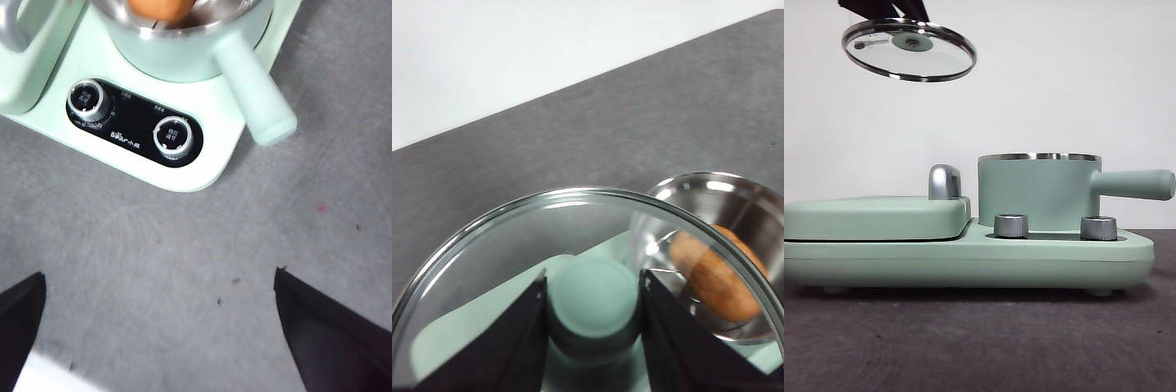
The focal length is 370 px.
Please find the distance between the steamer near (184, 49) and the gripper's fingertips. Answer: 7.9 inches
